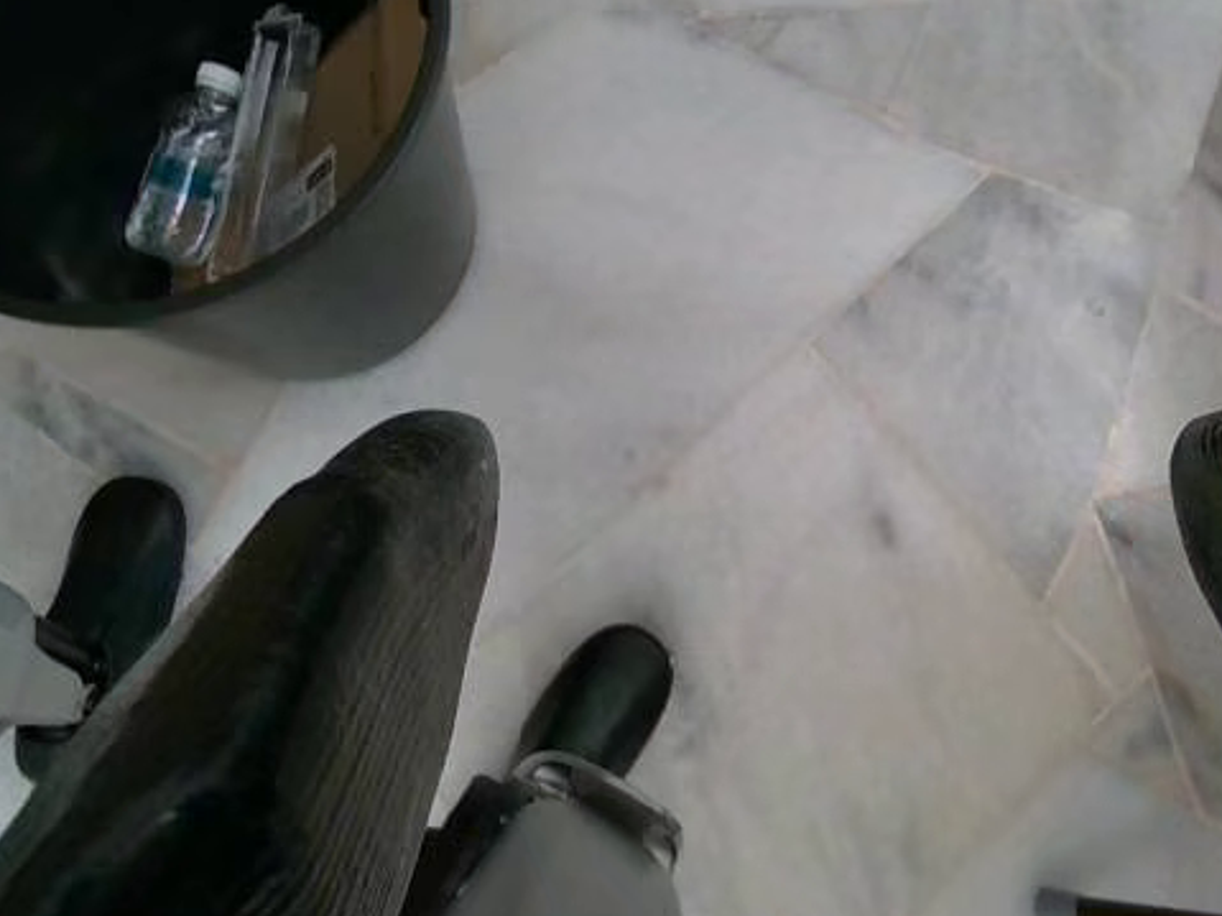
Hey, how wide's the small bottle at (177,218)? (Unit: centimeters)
Something like 4.8 cm.
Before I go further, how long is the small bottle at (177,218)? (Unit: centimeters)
12.9 cm end to end.
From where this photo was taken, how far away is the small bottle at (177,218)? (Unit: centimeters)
About 65.9 cm.
